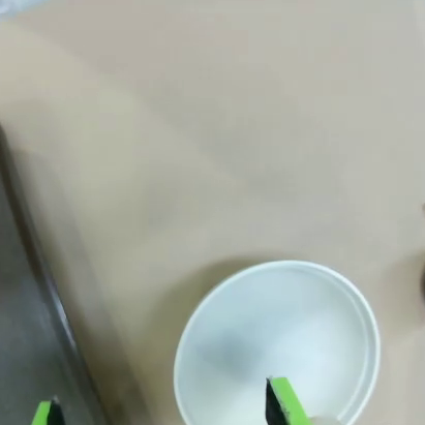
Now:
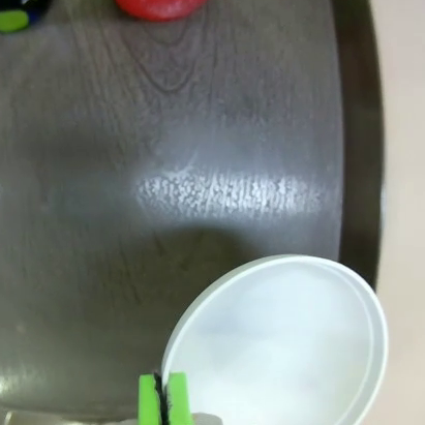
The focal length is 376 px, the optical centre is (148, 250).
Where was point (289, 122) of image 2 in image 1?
[14, 380]
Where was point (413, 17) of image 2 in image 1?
[133, 156]
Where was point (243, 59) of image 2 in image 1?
out of view
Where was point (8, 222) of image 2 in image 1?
out of view
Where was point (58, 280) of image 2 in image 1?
out of view
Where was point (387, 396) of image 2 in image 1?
out of view
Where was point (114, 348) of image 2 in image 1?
out of view
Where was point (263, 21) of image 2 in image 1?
out of view
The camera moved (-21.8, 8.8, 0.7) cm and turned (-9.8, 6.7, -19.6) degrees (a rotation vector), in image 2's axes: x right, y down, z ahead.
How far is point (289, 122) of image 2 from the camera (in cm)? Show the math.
Match in image 1: (14, 380)
Lens distortion: too large to triangulate
Depth by eye: about 21.4 cm
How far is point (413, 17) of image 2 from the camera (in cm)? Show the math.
Match in image 1: (133, 156)
Lens distortion: too large to triangulate
Depth by eye: about 20.1 cm
